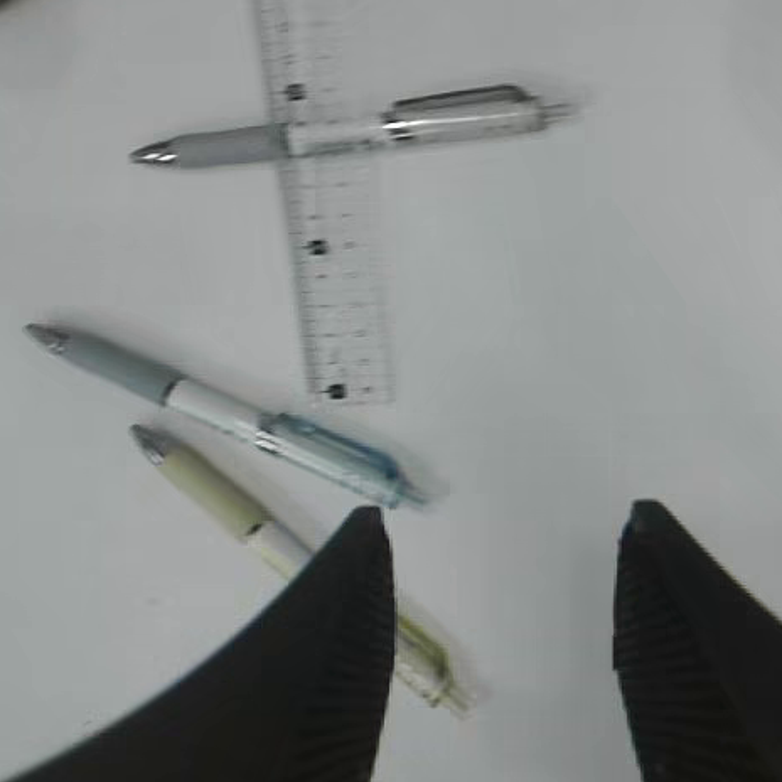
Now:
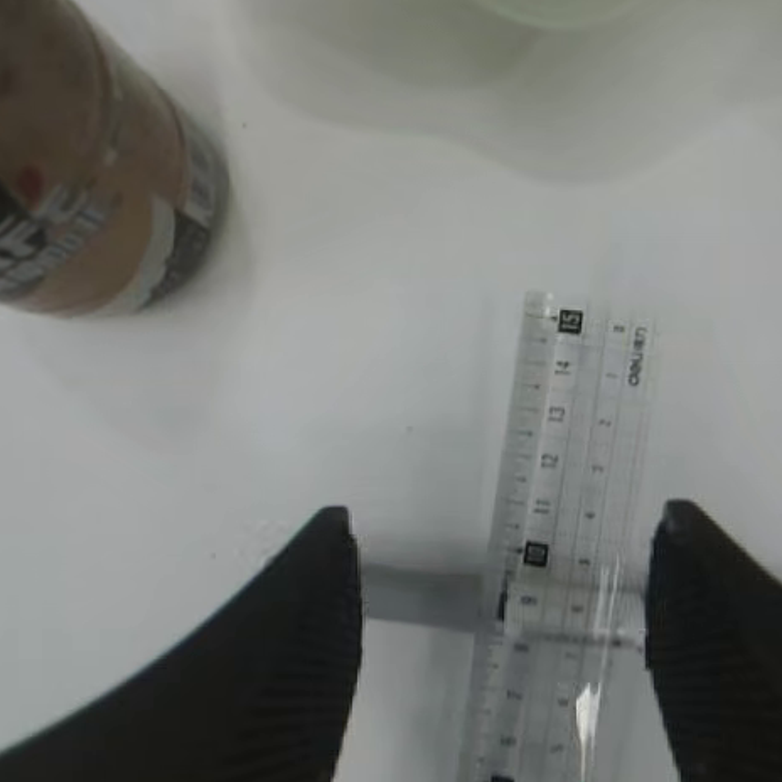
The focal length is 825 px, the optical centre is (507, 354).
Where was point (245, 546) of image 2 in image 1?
[109, 138]
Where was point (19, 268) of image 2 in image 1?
out of view
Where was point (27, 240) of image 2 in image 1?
out of view
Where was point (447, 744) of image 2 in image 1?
[273, 231]
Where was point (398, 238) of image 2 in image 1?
out of view
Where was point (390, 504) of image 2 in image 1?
[196, 86]
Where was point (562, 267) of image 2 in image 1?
out of view
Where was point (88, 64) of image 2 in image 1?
out of view
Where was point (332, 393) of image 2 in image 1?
[138, 19]
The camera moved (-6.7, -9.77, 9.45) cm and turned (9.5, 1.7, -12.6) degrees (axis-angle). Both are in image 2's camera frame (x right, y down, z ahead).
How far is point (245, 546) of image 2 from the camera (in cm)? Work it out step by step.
In image 1: (109, 138)
Lens distortion: small
With the camera's turn undone = (109, 138) rotated by (-9.5, -1.7, 12.6) degrees = (135, 195)
Shift in y = 195 - 546 = -351 px
Pixels from centre = 195 - 354 = -159 px
Depth = (focal length · move down - pixels from centre · move ahead) / shift = (825 · (-9.77) - (-159) · 9.45) / (-351) = (-8060.25 - (-1502.55)) / (-351) = -6557.7 / (-351) = 18.7 cm
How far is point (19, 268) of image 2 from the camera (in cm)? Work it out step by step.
In image 1: out of view, so can't triangulate
Depth by eye ≈ 14.8 cm
